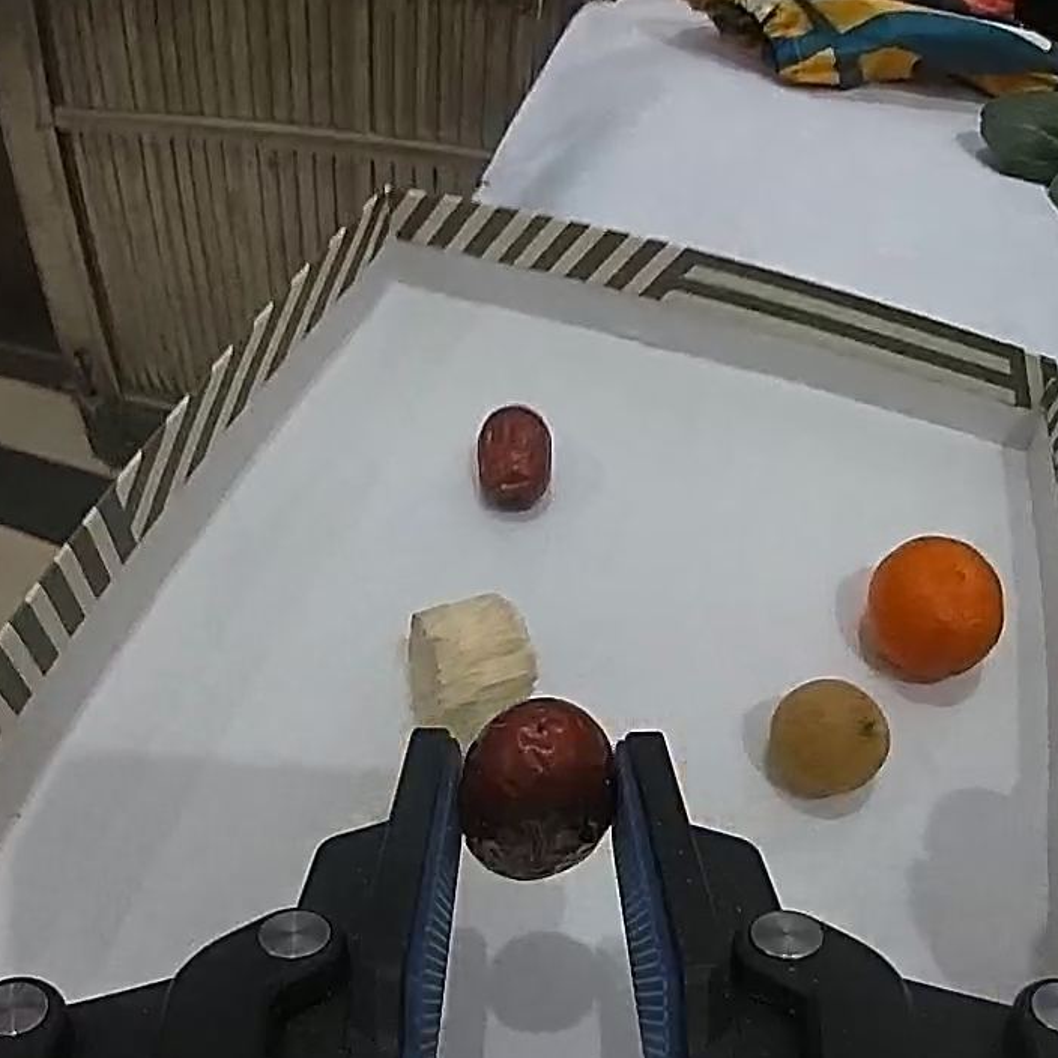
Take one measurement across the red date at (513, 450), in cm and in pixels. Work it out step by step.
True size ≈ 2.9 cm
Opposite edges: (513, 405), (513, 511)
Size in the image = 511 - 405 = 106 px
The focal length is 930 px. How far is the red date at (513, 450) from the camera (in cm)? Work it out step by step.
Depth = focal length · true size / size in the image = 930 · 2.9 / 106 = 25.4 cm
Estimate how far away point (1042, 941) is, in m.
0.167
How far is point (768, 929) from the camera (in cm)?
7.9
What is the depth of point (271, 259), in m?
0.989
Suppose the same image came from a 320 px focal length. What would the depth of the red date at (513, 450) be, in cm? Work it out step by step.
Depth = focal length · true size / size in the image = 320 · 2.9 / 106 = 8.8 cm
